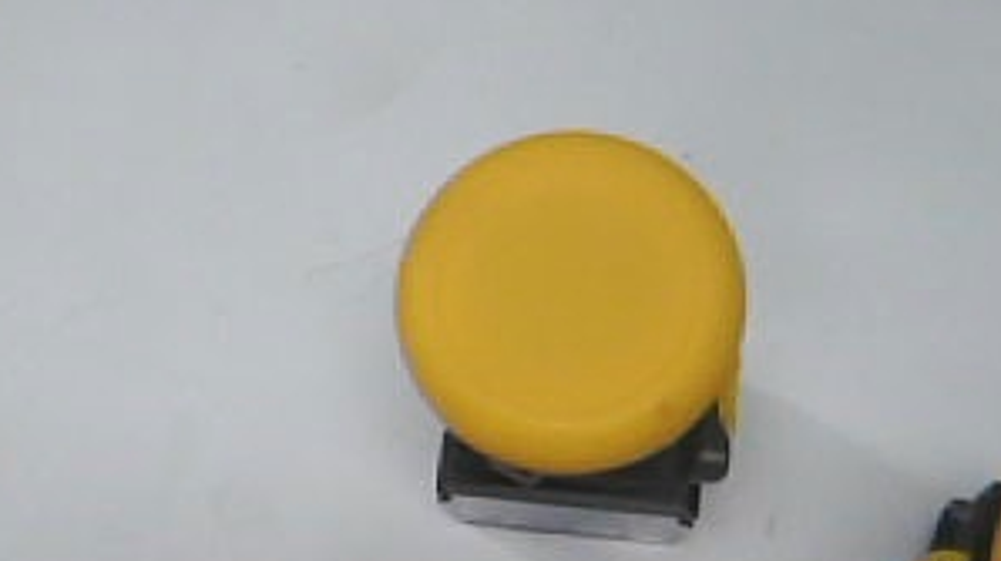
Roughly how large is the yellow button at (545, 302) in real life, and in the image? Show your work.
Real size: about 3.7 cm
Opposite edges: (401, 302), (744, 302)
Size in the image = 744 - 401 = 343 px
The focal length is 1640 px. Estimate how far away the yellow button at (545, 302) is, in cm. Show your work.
Depth = focal length * real size / size in the image = 1640 * 3.7 / 343 = 17.7 cm
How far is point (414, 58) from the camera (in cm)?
26.7
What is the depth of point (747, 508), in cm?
24.7
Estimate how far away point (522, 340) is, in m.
0.177
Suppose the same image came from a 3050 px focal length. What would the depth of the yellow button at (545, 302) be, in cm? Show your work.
Depth = focal length * real size / size in the image = 3050 * 3.7 / 343 = 32.9 cm
